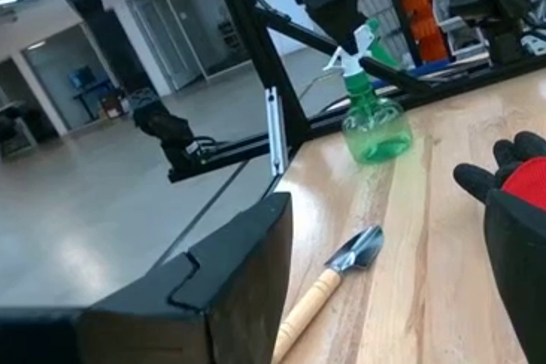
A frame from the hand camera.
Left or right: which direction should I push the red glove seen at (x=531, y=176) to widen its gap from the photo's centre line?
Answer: right
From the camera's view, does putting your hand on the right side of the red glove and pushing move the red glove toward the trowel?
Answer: yes
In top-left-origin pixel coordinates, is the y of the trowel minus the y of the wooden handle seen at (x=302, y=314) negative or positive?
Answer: negative
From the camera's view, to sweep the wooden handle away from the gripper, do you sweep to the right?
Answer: no
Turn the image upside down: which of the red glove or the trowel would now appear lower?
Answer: the red glove
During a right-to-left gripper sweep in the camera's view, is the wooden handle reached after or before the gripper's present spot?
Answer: after
